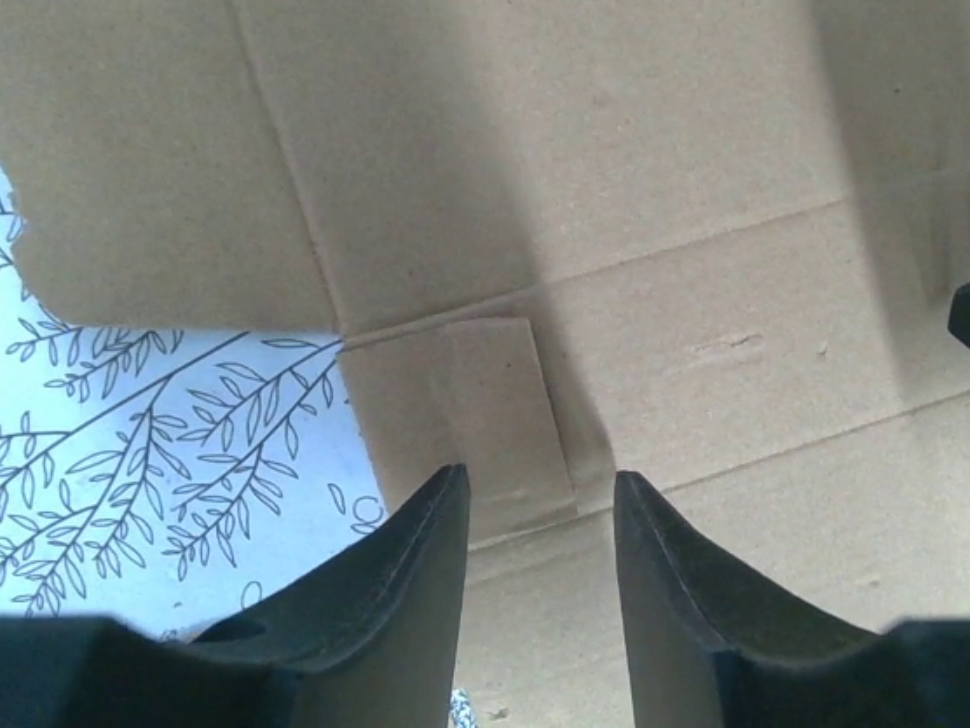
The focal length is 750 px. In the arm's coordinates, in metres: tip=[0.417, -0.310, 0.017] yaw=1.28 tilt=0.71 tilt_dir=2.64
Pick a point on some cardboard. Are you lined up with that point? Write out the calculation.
Cardboard: pixel (604, 180)
Spot straight below the gripper: (537, 469)
Offset right in the picture ≈ 0.014 m
Offset up in the picture ≈ 0.059 m
Picture right, in the arm's axes = (cos(yaw), sin(yaw)) = (cos(1.28), sin(1.28)) = (0.287, 0.958)
Picture up, in the arm's axes = (-sin(yaw), cos(yaw)) = (-0.958, 0.287)
Move = offset right × picture right + offset up × picture up = 0.014 × (0.287, 0.958) + 0.059 × (-0.958, 0.287) = (-0.053, 0.030) m
Goal = tip + move = (0.417, -0.310) + (-0.053, 0.030) = (0.364, -0.280) m
Distance to move = √((-0.053)² + 0.030²) = 0.061 m
Lined up (within 0.02 m)? 0.061 ≥ 0.02, so no
